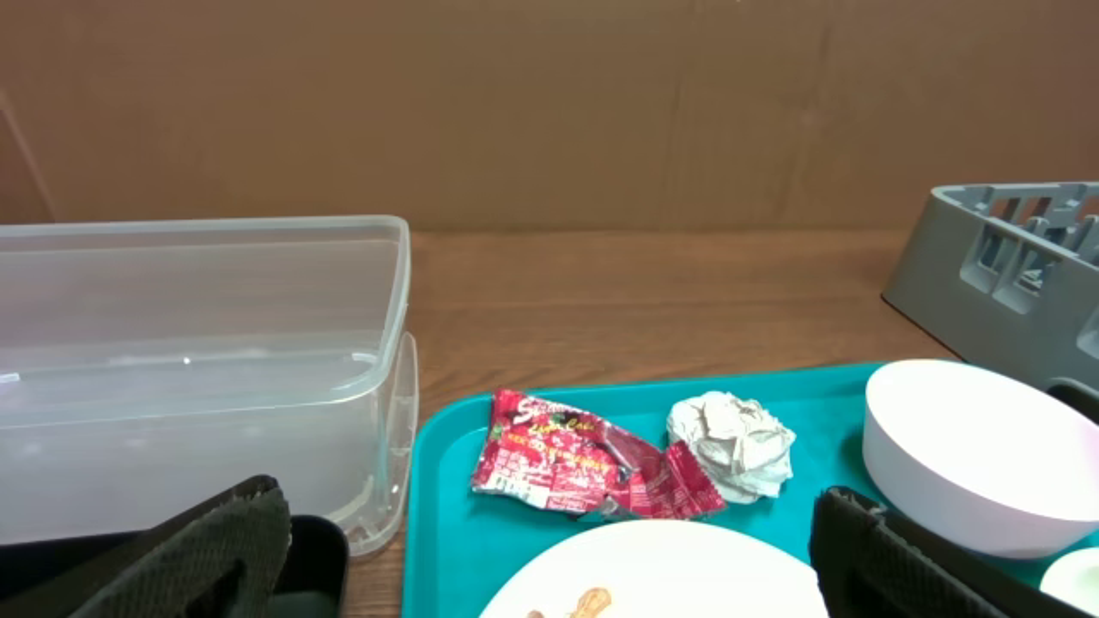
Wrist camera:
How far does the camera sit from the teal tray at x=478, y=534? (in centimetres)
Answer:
28.2
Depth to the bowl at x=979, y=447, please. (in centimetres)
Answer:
28.3
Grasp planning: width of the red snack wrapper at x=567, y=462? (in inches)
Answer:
1.9
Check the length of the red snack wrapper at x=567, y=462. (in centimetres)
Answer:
12.5
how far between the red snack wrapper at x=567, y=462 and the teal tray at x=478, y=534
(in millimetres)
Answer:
59
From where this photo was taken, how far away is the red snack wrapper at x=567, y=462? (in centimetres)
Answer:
30.3
